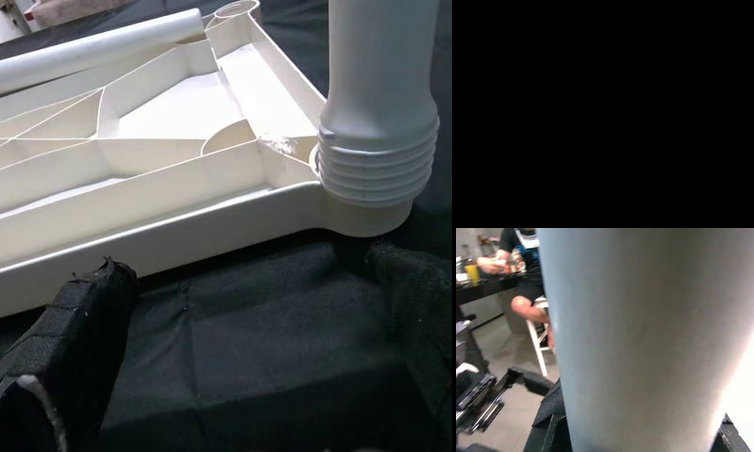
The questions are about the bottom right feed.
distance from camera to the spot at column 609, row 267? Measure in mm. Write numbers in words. Thirty-eight millimetres
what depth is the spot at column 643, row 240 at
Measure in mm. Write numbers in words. Thirty-five millimetres
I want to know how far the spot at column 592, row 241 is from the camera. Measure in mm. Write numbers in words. Thirty-seven millimetres
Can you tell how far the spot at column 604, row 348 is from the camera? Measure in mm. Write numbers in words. Forty-five millimetres
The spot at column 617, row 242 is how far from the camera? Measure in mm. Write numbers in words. Thirty-six millimetres
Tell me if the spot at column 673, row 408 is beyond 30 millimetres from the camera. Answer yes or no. Yes
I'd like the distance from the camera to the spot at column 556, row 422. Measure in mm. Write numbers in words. Sixty-three millimetres
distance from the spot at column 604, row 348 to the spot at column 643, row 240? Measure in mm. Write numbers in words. Twenty-four millimetres
